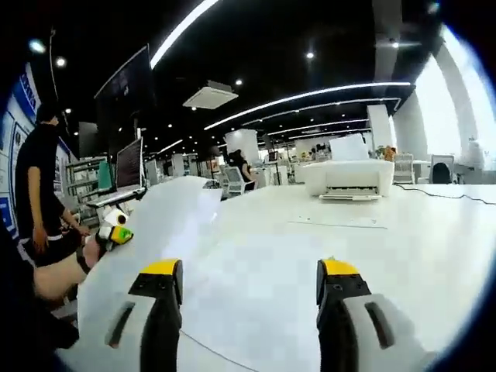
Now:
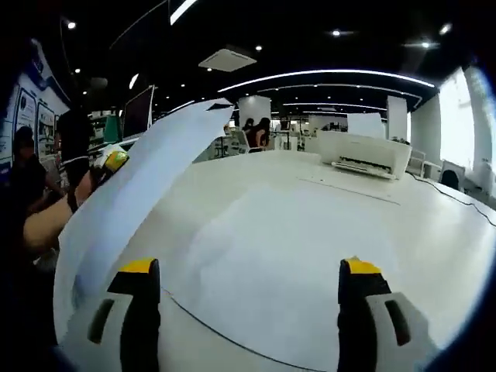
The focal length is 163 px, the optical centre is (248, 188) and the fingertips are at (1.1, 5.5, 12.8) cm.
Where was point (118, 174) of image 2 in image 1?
[126, 248]
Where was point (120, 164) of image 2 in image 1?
[126, 240]
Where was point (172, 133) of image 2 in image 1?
[170, 207]
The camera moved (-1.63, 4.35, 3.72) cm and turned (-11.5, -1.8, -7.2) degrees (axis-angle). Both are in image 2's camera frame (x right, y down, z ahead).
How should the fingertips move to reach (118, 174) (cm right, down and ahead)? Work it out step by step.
In image 1: (126, 248)
Lens distortion: too large to triangulate
Depth by eye ≈ 14.8 cm
Right of the camera ≈ -15.5 cm
Down from the camera ≈ -1.6 cm
From the fingertips = (right, down, depth) - fingertips = (-15.5, -1.6, 14.8) - (1.1, 5.5, 12.8) = (-16.6, -7.1, 2.0) cm
Between the fingers? no
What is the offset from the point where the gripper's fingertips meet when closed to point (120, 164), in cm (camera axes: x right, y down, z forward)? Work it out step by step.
In image 1: (126, 240)
Lens distortion: too large to triangulate
Depth by eye ≈ 16.5 cm
Right of the camera ≈ -16.9 cm
Down from the camera ≈ -3.1 cm
From the fingertips = (right, down, depth) - fingertips = (-16.9, -3.1, 16.5) - (1.1, 5.5, 12.8) = (-18.0, -8.6, 3.7) cm
Between the fingers? no
